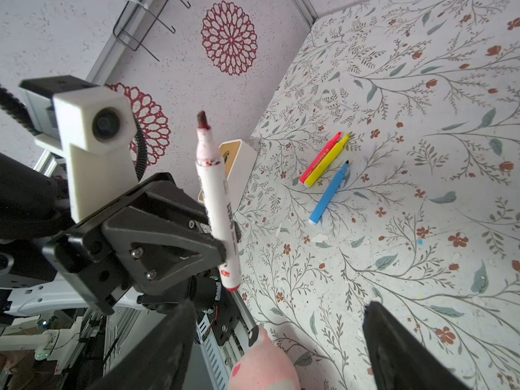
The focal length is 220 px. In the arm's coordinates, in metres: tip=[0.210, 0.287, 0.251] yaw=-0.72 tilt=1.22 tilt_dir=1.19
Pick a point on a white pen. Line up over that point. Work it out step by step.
White pen: at (218, 209)
Spot straight below the gripper: (421, 337)
Error right in the image ≈ -0.031 m
Error up in the image ≈ 0.054 m
Image right, in the arm's axes = (cos(yaw), sin(yaw)) = (cos(-0.72), sin(-0.72)) = (0.752, -0.659)
Image up, in the arm's axes = (-sin(yaw), cos(yaw)) = (0.659, 0.752)
Move = error right × image right + error up × image up = -0.031 × (0.752, -0.659) + 0.054 × (0.659, 0.752) = (0.012, 0.061) m
Target = tip + move = (0.210, 0.287) + (0.012, 0.061) = (0.222, 0.348) m
Distance to move = √(0.012² + 0.061²) = 0.062 m
Lined up before the move (within 0.02 m)? 0.062 ≥ 0.02, so no
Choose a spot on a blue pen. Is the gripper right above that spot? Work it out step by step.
Blue pen: at (328, 194)
Spot straight below the gripper: (421, 337)
Error right in the image ≈ -0.073 m
Error up in the image ≈ 0.200 m
Image right, in the arm's axes = (cos(yaw), sin(yaw)) = (cos(-0.72), sin(-0.72)) = (0.752, -0.659)
Image up, in the arm's axes = (-sin(yaw), cos(yaw)) = (0.659, 0.752)
Move = error right × image right + error up × image up = -0.073 × (0.752, -0.659) + 0.200 × (0.659, 0.752) = (0.077, 0.199) m
Target = tip + move = (0.210, 0.287) + (0.077, 0.199) = (0.287, 0.486) m
Distance to move = √(0.077² + 0.199²) = 0.213 m
Lined up (within 0.02 m)? 0.213 ≥ 0.02, so no
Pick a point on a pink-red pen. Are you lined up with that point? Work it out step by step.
Pink-red pen: at (320, 157)
Spot straight below the gripper: (421, 337)
Error right in the image ≈ -0.076 m
Error up in the image ≈ 0.281 m
Image right, in the arm's axes = (cos(yaw), sin(yaw)) = (cos(-0.72), sin(-0.72)) = (0.752, -0.659)
Image up, in the arm's axes = (-sin(yaw), cos(yaw)) = (0.659, 0.752)
Move = error right × image right + error up × image up = -0.076 × (0.752, -0.659) + 0.281 × (0.659, 0.752) = (0.128, 0.261) m
Target = tip + move = (0.210, 0.287) + (0.128, 0.261) = (0.338, 0.548) m
Distance to move = √(0.128² + 0.261²) = 0.291 m
Lined up (within 0.02 m)? 0.291 ≥ 0.02, so no
